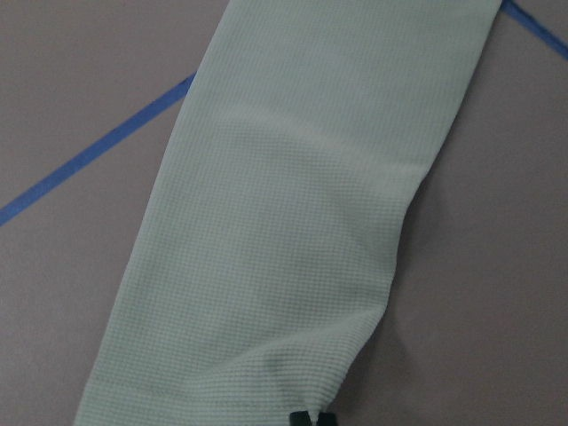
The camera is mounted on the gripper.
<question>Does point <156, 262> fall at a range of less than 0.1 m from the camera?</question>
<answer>No.</answer>
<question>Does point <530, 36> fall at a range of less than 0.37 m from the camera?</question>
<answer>Yes.</answer>
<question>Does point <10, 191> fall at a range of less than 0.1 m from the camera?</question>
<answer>No.</answer>
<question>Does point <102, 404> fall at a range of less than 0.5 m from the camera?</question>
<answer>Yes.</answer>
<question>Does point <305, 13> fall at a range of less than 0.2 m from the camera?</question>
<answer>No.</answer>
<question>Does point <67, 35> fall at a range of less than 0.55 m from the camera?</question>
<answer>Yes.</answer>
